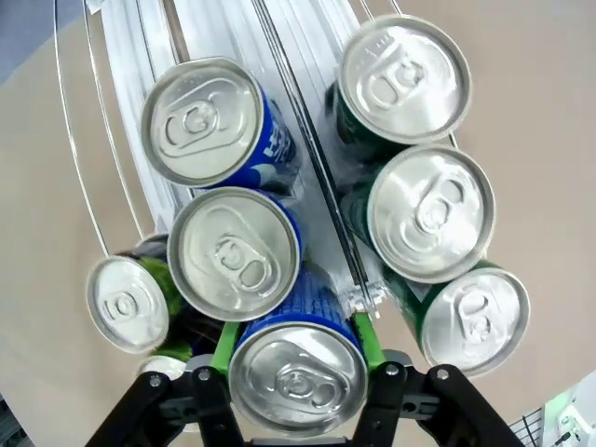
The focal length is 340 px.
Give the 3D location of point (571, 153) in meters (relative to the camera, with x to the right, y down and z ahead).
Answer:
(0.257, -0.069, 0.238)

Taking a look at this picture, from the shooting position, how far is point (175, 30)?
245 mm

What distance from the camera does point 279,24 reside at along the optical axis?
0.785 feet

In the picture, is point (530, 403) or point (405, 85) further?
point (530, 403)

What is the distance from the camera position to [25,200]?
0.931 ft

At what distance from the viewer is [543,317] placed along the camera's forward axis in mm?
262

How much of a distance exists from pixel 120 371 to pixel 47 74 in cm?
33.3

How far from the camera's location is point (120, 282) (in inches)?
5.92

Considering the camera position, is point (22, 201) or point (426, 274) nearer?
point (426, 274)

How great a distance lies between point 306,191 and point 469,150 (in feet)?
0.455

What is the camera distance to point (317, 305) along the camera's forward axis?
4.97 inches

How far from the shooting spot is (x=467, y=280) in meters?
0.121

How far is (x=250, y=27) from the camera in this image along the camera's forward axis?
0.789ft

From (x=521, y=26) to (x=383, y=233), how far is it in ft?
0.915

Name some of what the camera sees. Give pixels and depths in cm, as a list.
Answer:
- blue can (296,384): 10.9 cm

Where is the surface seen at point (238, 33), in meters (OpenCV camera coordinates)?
(-0.050, -0.159, 0.241)

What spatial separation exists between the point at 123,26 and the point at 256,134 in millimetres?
248
